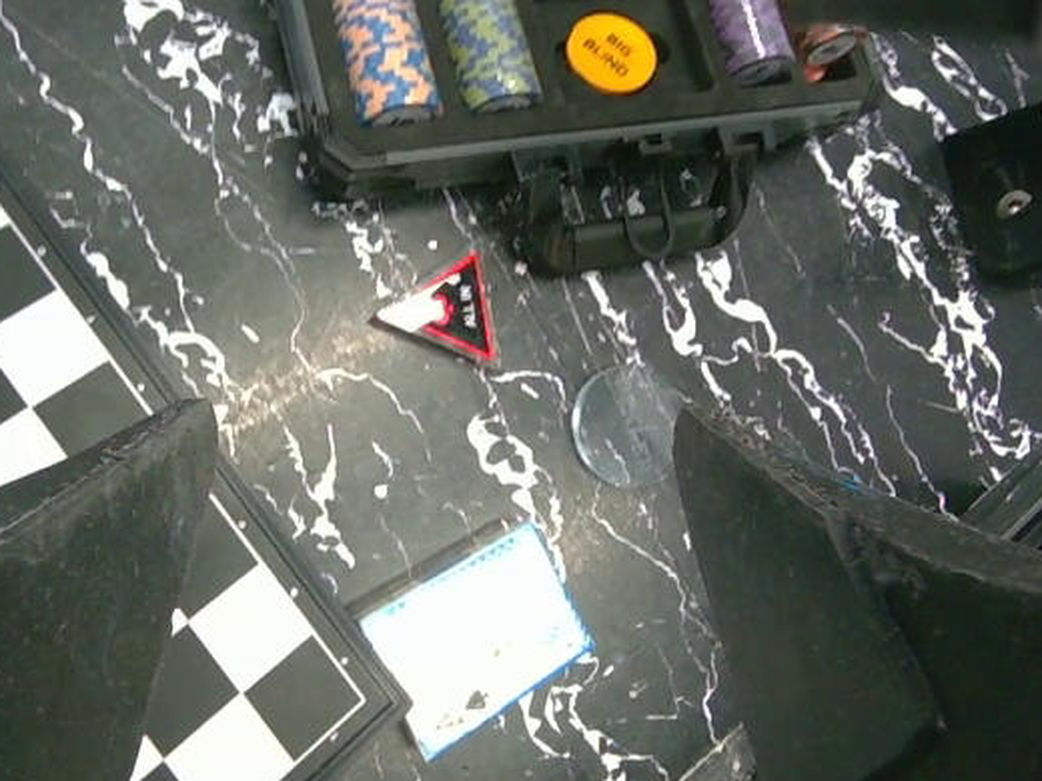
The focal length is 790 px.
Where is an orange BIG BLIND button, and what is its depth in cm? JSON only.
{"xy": [610, 49], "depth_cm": 41.6}
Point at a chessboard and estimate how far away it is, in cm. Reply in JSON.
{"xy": [21, 369], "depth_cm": 31.5}
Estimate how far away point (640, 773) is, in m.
0.37
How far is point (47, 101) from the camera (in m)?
0.36
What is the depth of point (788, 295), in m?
0.46
